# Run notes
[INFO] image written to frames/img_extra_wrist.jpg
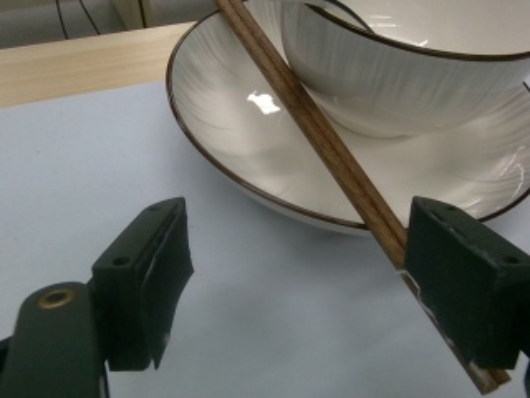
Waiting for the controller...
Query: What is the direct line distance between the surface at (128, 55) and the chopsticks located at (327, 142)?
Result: 19.7 cm
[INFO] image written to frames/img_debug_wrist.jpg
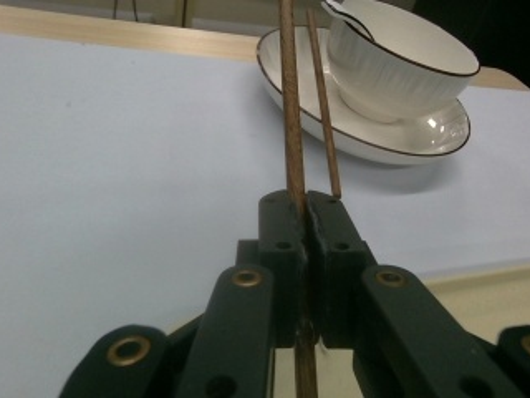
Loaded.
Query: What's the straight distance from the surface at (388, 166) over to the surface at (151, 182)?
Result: 17.4 cm
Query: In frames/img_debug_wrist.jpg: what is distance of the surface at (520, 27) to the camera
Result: 102.8 cm
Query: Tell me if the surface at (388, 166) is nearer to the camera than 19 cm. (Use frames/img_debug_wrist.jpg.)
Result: No
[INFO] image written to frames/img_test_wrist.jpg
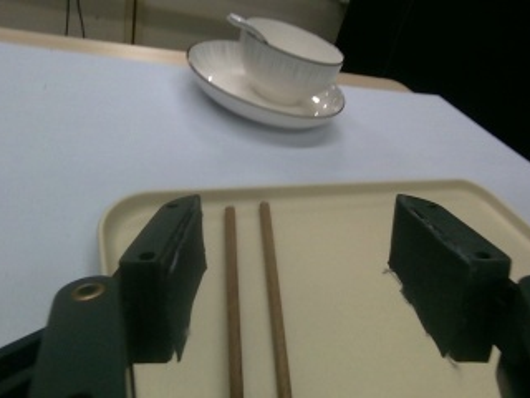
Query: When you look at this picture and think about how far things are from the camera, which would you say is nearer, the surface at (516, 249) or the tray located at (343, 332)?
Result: The tray located at (343, 332)
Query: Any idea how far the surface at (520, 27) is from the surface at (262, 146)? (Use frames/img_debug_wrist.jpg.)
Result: 116.4 cm
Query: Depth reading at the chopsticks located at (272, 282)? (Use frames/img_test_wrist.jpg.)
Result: 21.6 cm
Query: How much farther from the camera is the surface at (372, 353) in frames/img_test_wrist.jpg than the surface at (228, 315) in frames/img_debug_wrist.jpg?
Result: 14.3 cm
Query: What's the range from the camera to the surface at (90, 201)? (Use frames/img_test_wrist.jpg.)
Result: 23.1 cm
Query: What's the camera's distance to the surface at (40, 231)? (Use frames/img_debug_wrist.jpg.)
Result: 16.8 cm
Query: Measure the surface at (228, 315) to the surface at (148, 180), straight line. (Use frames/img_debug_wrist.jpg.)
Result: 16.0 cm
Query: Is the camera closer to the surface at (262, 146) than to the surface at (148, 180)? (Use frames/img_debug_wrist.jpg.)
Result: No
